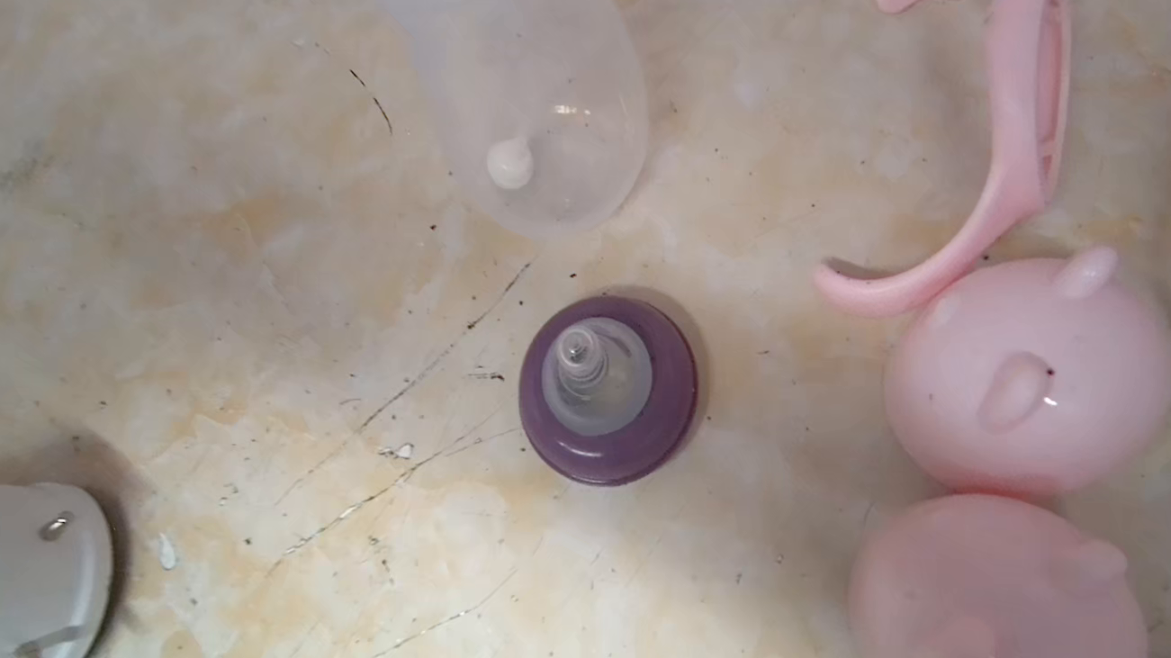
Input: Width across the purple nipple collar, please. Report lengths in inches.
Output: 2.5 in
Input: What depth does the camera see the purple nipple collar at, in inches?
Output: 8.2 in
